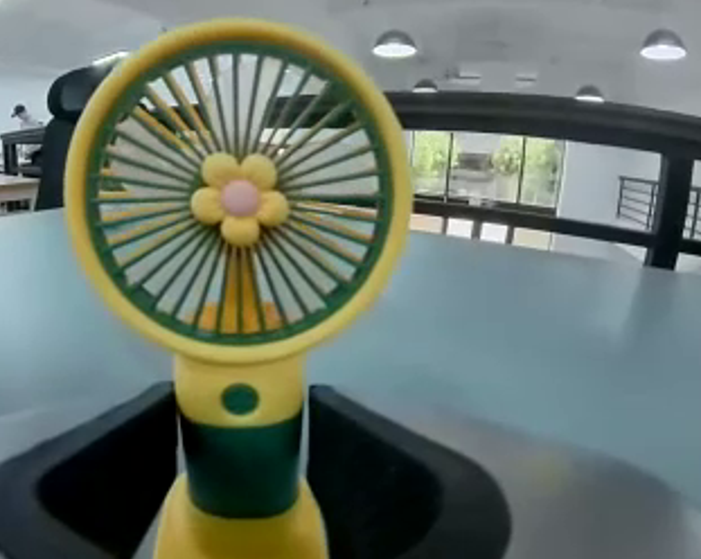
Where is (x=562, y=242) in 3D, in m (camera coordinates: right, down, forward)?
(4.072, -0.569, 6.423)

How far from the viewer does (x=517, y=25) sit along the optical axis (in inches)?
175.50

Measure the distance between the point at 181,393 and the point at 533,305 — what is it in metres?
0.36

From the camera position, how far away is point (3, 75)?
307.4 centimetres

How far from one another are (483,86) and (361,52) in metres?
2.26

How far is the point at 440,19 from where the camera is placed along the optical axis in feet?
14.64

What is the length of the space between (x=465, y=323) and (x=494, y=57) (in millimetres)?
6534

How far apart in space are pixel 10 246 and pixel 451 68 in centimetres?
687.6

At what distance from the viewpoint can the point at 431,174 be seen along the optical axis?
6797 millimetres

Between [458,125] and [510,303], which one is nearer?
[510,303]

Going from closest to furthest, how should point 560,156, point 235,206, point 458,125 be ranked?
point 235,206 < point 458,125 < point 560,156

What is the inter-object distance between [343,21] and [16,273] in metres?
6.00

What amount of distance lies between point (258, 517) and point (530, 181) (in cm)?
741.9

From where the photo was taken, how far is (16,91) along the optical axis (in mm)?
3395

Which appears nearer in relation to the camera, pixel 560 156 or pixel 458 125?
pixel 458 125

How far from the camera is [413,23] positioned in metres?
4.61

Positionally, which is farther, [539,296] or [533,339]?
[539,296]

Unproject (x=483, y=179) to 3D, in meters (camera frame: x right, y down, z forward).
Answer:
(2.623, -1.830, 6.511)

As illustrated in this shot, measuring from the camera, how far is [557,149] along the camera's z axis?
599.1 centimetres

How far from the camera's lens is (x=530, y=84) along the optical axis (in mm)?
5283

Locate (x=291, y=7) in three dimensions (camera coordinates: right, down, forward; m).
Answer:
(-0.595, -3.707, 3.741)

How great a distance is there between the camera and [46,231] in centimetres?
37.7

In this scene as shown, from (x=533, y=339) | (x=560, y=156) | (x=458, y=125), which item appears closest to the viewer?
(x=533, y=339)
